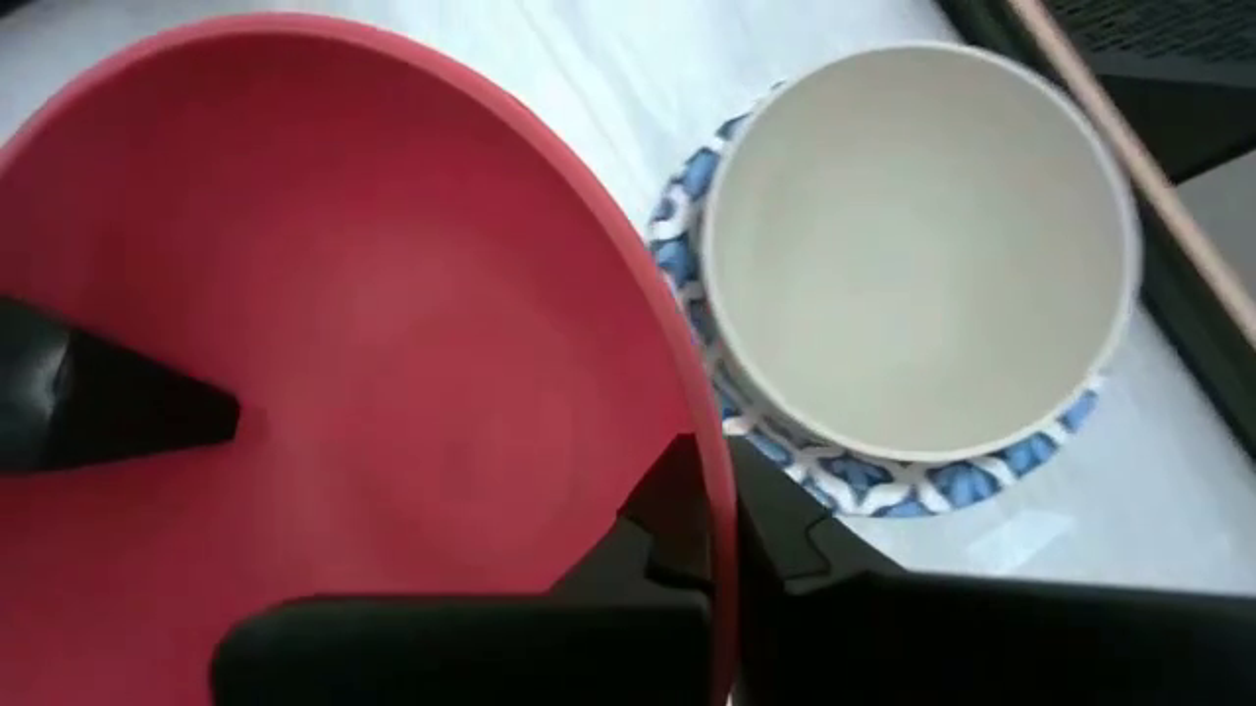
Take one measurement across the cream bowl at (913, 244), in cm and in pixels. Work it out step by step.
True size ≈ 15.2 cm
Edges: (825, 65), (1014, 442)
Size in pixels = sqrt((1014 - 825)^2 + (442 - 65)^2) = 422 px
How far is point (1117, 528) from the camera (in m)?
0.300
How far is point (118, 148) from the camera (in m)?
0.117
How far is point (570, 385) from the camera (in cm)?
13.5
